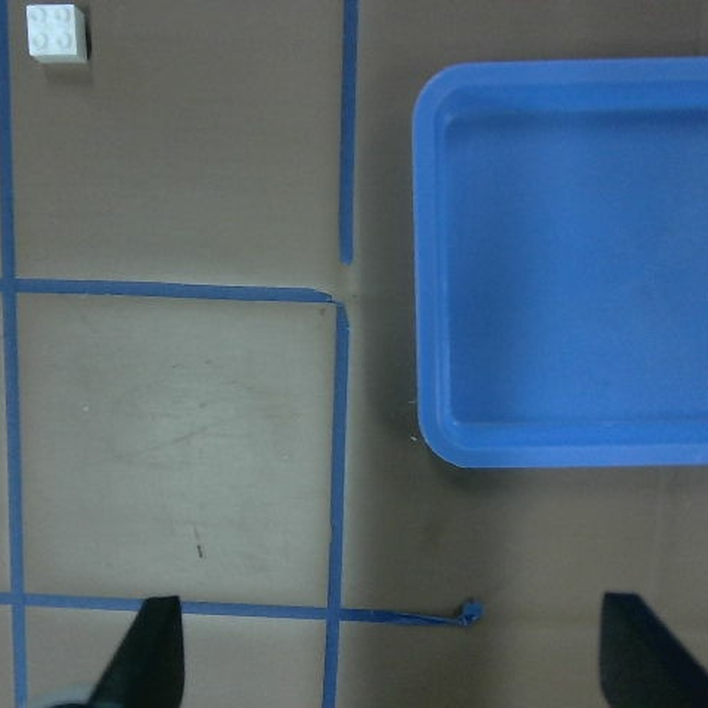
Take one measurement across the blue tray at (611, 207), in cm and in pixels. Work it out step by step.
True span ≈ 26.1 cm
Edge pixels: (610, 61), (618, 464)
Span in the image = √((618 - 610)² + (464 - 61)²) = 403 px
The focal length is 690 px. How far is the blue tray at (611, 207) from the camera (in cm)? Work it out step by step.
Depth = focal length · true span / span in the image = 690 · 26.1 / 403 = 44.7 cm
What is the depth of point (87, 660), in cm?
52.6
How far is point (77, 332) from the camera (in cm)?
48.6
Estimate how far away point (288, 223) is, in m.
0.471
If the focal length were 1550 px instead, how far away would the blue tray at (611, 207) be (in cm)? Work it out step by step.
Depth = focal length · true span / span in the image = 1550 · 26.1 / 403 = 100.4 cm
